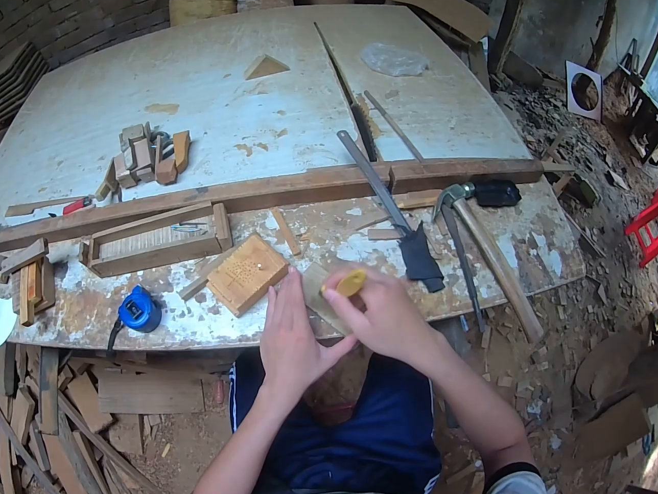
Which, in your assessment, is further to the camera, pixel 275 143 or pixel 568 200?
pixel 568 200

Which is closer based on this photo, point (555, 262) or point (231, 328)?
point (231, 328)

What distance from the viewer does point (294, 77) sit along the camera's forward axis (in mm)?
734

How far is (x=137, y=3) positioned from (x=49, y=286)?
6.124 feet

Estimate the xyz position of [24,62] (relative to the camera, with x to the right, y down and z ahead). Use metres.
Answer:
(-1.819, -1.180, 0.976)

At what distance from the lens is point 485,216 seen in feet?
1.821

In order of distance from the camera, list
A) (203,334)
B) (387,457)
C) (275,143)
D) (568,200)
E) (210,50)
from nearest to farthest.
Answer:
(203,334) < (387,457) < (275,143) < (210,50) < (568,200)

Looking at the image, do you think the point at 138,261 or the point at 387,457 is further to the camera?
the point at 387,457

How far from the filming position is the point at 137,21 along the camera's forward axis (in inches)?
52.33

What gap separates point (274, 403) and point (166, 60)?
3.358ft

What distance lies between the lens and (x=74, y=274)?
44.9 cm

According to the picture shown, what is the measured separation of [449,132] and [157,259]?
65.9 cm

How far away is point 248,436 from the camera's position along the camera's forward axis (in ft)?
1.203

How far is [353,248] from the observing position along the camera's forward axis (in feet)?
1.664

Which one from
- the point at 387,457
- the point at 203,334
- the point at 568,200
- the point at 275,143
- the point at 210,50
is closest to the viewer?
the point at 203,334

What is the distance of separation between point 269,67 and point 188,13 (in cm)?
98.4

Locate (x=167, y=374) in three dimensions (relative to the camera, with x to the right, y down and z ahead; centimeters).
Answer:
(-58.3, 48.2, 99.2)

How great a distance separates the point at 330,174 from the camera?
0.511m

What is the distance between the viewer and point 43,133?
2.096 ft

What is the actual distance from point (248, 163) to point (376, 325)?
1.339ft

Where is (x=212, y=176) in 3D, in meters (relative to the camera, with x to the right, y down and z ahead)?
(-0.221, -0.137, 0.563)

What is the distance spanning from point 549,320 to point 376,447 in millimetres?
1256

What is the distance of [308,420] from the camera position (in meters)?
0.604
